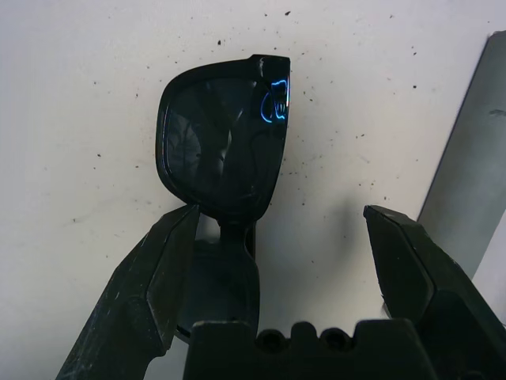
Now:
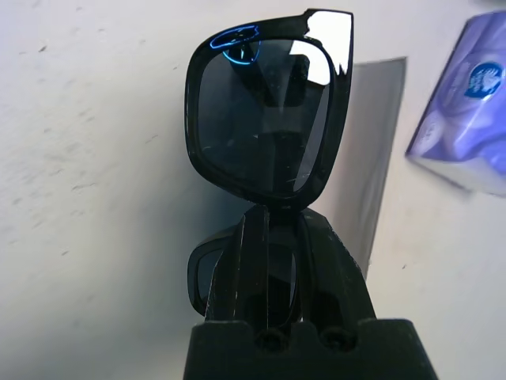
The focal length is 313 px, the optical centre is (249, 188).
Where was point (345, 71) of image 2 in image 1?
moved
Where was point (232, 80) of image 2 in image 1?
moved
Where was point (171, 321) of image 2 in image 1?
hidden
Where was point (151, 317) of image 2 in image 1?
hidden
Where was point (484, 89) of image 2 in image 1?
out of view
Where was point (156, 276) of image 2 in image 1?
[325, 290]
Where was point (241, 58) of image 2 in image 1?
moved
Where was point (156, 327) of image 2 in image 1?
hidden
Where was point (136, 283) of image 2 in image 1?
[303, 292]
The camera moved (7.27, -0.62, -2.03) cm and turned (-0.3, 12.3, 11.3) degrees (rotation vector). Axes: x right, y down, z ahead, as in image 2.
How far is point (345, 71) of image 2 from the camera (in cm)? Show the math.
In image 1: it moved, so can't triangulate
Estimated depth ≈ 10.8 cm
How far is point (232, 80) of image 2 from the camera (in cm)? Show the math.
In image 1: it moved, so can't triangulate
Estimated depth ≈ 10.8 cm
